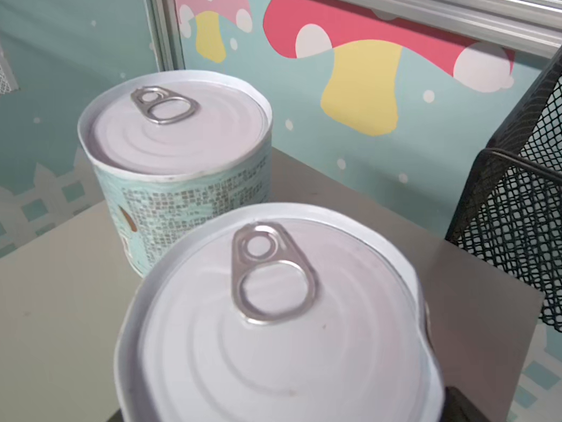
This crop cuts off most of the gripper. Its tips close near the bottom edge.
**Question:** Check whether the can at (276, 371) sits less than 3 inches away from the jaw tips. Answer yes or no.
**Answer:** yes

